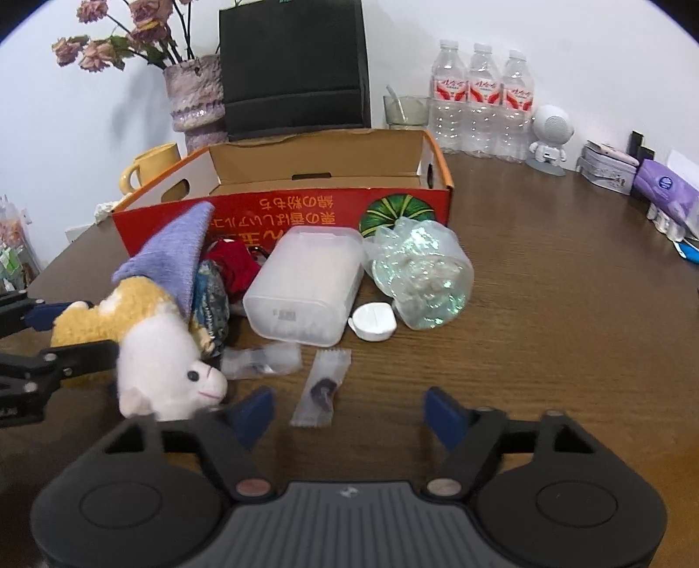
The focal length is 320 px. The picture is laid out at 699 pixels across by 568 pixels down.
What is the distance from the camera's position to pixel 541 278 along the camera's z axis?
0.829ft

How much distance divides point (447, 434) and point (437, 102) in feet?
1.869

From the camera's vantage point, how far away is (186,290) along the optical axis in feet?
0.623

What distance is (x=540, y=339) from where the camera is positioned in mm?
204

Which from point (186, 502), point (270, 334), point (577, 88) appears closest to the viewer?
point (186, 502)

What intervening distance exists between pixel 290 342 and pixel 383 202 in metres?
0.122

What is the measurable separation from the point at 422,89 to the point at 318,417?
0.611m

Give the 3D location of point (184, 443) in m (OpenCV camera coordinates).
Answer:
(-0.046, 0.035, 0.077)

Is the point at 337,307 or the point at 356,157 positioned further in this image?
the point at 356,157

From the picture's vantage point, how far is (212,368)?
16.3 cm

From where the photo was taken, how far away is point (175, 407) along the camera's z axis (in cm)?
14.3

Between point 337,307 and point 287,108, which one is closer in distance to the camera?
point 337,307

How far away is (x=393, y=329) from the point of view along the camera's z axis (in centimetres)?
20.4

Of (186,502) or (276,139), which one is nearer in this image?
(186,502)

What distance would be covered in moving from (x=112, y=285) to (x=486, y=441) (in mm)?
375

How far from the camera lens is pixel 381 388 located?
187mm

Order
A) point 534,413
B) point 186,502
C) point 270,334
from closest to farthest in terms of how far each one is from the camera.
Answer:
1. point 186,502
2. point 534,413
3. point 270,334

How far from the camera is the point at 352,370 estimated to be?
19.7 centimetres

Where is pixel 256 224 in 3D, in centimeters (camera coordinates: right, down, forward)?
(-7.9, -7.7, 25.8)

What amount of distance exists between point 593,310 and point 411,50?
21.65 inches

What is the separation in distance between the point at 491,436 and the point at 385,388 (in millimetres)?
112

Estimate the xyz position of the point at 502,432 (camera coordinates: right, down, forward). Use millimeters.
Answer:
(41, 32, 78)

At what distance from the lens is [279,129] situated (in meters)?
0.499
